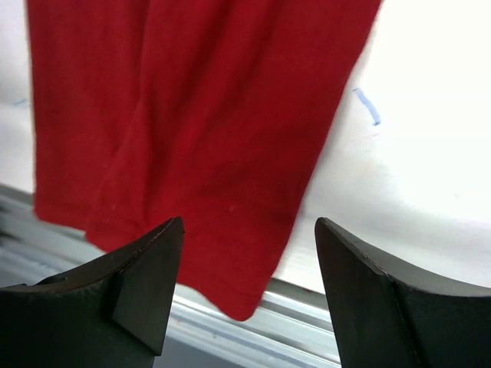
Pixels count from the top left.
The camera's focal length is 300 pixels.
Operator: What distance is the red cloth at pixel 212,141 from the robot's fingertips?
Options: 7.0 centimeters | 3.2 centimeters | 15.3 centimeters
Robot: 7.0 centimeters
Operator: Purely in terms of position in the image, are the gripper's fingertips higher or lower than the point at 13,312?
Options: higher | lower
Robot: higher
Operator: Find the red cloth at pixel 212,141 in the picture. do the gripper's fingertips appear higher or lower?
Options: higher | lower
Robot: lower
